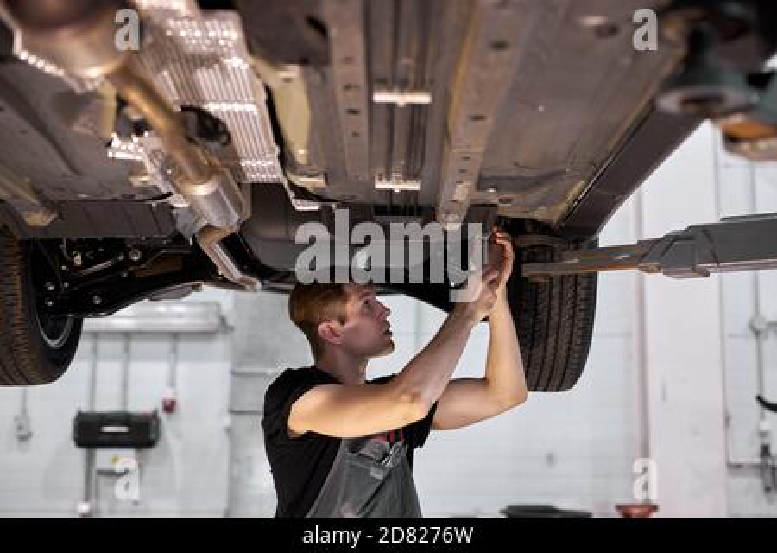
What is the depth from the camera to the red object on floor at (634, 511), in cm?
623.8
